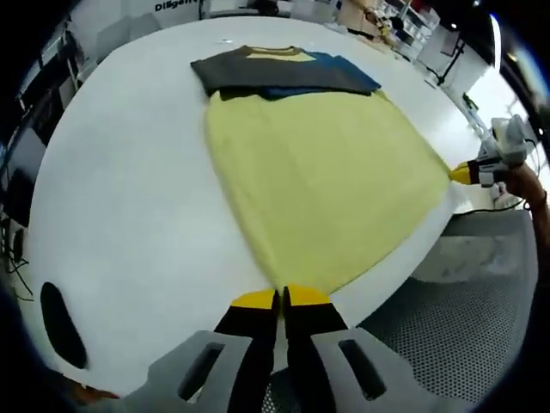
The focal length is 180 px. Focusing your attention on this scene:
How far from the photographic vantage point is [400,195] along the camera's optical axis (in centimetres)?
17.9

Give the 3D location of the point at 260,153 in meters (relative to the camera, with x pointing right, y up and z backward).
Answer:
(-0.017, 0.049, -0.164)

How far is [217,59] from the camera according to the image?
0.234m

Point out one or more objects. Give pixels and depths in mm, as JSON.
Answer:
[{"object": "white table", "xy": [129, 224], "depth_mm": 117}, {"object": "garment", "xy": [318, 163], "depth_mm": 172}]

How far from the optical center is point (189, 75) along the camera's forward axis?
0.212 metres

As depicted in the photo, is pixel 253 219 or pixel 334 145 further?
pixel 334 145

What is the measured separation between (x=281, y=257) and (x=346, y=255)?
0.180 feet

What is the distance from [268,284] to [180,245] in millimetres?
72

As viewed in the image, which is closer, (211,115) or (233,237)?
(233,237)

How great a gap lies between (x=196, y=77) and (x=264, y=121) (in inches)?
6.20

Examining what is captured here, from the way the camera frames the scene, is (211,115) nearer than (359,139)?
Yes

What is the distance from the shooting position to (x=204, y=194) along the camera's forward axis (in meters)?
0.140

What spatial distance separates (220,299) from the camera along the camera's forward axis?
11.1 cm

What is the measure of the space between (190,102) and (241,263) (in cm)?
19.9

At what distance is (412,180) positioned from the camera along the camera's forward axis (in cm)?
19.6

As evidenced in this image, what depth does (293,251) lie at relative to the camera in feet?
0.438

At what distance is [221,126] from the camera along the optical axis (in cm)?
16.9

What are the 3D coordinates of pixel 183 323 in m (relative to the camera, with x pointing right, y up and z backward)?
(-0.069, -0.084, -0.098)
